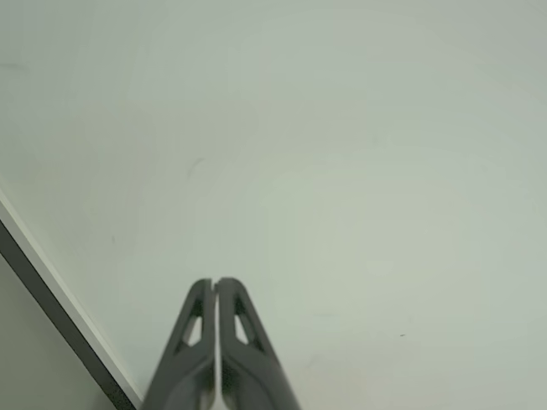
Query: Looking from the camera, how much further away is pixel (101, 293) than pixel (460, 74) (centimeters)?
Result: 11.4cm.
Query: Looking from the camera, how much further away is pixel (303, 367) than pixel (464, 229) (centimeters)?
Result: 11.1cm.
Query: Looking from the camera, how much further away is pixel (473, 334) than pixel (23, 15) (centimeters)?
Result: 24.3cm.
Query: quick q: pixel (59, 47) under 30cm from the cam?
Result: No.
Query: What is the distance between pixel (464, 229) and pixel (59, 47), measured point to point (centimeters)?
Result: 61.9cm.
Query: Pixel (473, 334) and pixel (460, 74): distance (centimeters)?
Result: 43.7cm.
